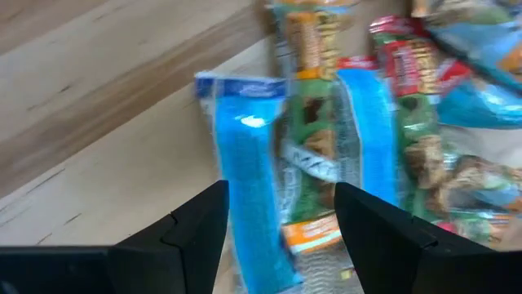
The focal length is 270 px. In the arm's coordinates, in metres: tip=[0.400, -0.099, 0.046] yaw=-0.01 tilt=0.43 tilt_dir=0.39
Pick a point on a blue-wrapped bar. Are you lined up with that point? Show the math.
Blue-wrapped bar: at (249, 203)
Where the gripper would land: (266, 180)
Error right in the image ≈ -0.009 m
Error up in the image ≈ -0.011 m
Image right, in the arm's axes = (cos(yaw), sin(yaw)) = (cos(-0.01), sin(-0.01)) = (1.000, -0.010)
Image up, in the arm's axes = (-sin(yaw), cos(yaw)) = (0.010, 1.000)
Move = error right × image right + error up × image up = -0.009 × (1.000, -0.010) + (-0.011) × (0.010, 1.000) = (-0.009, -0.011) m
Goal = tip + move = (0.400, -0.099) + (-0.009, -0.011) = (0.391, -0.110) m
Distance to move = √((-0.009)² + (-0.011)²) = 0.014 m
Lined up (within 0.02 m)? 0.014 < 0.02, so yes
